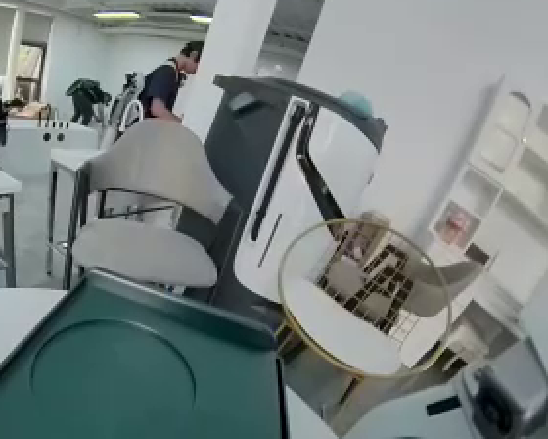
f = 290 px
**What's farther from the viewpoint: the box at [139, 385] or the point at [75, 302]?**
point at [75, 302]

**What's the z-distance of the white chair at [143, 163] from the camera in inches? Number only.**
40

